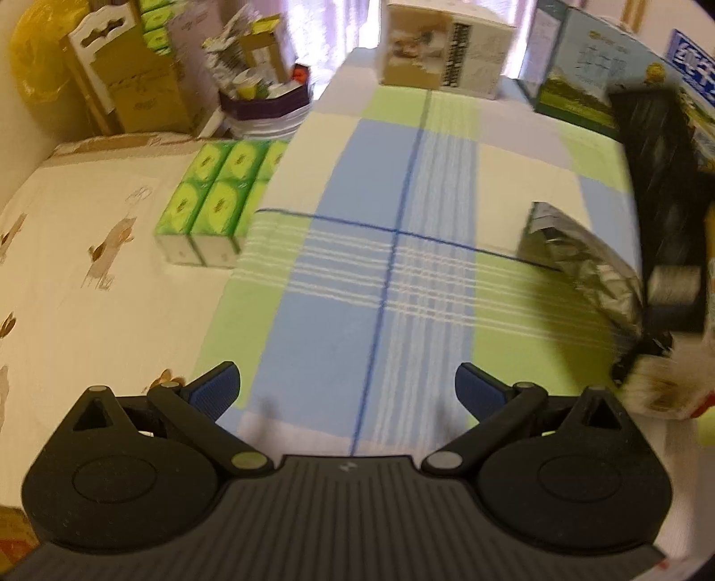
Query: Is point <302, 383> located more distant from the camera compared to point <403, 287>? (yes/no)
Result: no
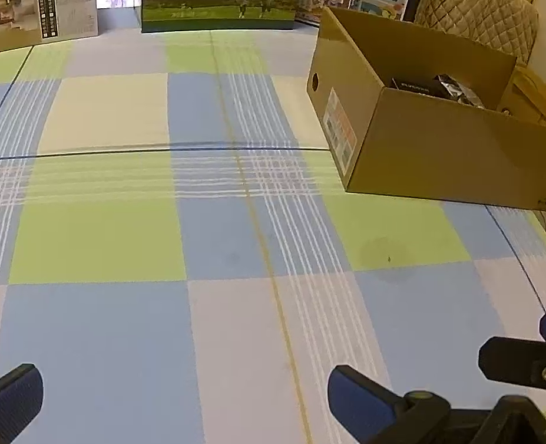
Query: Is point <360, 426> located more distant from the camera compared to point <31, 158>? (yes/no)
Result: no
